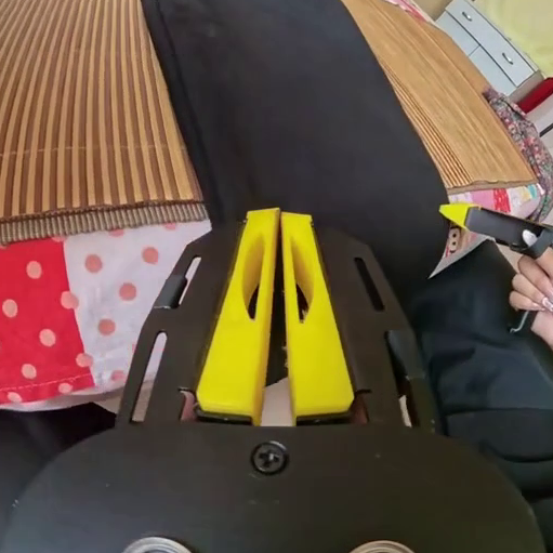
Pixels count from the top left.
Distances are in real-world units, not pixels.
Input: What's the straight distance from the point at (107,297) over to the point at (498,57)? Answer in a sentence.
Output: That's roughly 2.578 meters.
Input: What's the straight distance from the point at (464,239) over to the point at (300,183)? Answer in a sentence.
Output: That's roughly 0.309 meters.
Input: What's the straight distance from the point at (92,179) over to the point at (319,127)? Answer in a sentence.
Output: That's roughly 0.183 meters.
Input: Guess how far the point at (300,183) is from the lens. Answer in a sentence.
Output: It's 0.212 meters away.
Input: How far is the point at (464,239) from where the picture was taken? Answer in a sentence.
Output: It's 0.387 meters away.
